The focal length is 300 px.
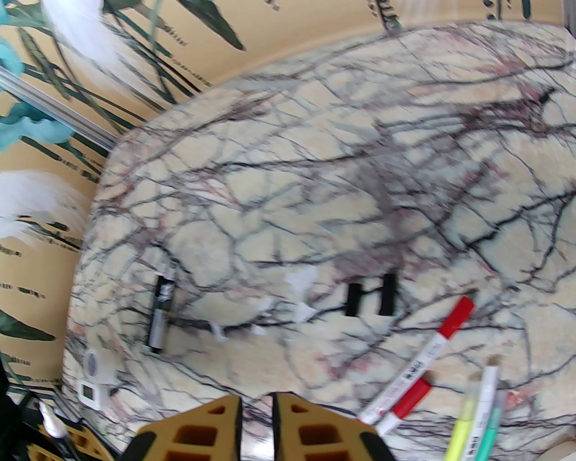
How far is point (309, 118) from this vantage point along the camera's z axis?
37.8 cm

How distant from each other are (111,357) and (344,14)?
0.689 m

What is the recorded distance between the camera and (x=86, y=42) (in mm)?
442

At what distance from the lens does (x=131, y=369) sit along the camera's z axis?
0.413 meters

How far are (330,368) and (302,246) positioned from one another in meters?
0.132

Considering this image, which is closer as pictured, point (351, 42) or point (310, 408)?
point (310, 408)

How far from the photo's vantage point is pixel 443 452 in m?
0.167

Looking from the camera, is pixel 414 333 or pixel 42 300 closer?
pixel 414 333

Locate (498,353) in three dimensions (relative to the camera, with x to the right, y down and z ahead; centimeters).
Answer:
(20.3, 10.2, 17.6)

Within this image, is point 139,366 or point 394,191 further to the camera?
point 139,366

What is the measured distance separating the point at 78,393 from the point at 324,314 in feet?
1.878

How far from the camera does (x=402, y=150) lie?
29.0cm

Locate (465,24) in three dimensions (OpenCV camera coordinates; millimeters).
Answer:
(310, -316, 276)

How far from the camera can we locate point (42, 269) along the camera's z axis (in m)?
0.613

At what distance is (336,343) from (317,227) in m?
0.123

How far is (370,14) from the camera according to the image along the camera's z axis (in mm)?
357

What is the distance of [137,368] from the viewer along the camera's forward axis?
0.405m

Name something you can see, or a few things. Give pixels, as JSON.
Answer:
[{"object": "green marker", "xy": [488, 437]}]
